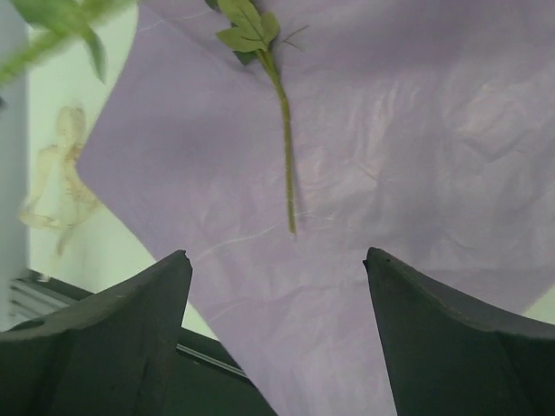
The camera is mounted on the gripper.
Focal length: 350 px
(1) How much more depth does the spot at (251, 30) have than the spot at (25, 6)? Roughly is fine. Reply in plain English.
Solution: The offset in depth of the spot at (251, 30) relative to the spot at (25, 6) is 21 cm.
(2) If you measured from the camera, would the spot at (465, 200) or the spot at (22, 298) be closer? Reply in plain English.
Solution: Of the two, the spot at (465, 200) and the spot at (22, 298), the one nearest the camera is the spot at (465, 200).
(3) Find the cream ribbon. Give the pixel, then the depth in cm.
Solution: (59, 173), 61 cm
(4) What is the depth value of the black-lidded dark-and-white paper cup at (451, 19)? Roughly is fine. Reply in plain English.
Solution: I don't see any black-lidded dark-and-white paper cup in this image.
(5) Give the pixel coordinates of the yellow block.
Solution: I can't spot any yellow block.
